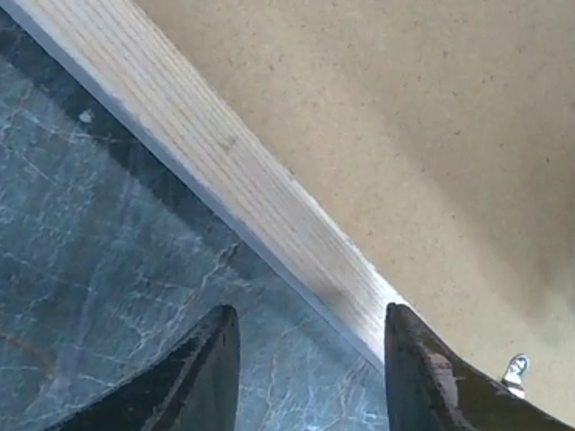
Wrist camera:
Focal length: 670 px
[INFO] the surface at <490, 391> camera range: 93 millimetres
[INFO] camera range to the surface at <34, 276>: 142 millimetres
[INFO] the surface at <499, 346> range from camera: 195 millimetres
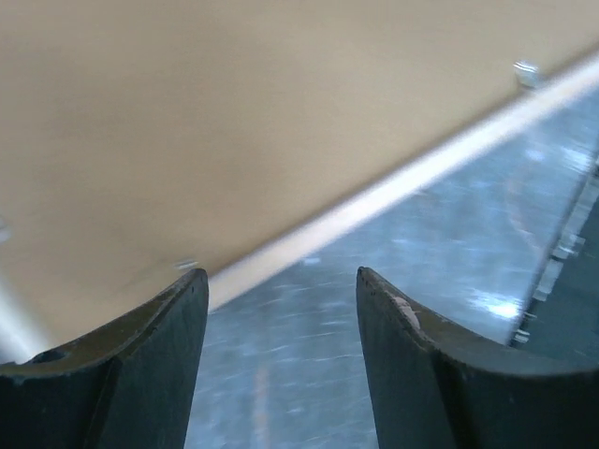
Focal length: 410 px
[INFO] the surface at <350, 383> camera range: 282 millimetres
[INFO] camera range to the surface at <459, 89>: 240 millimetres
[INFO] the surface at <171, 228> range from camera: 237 millimetres
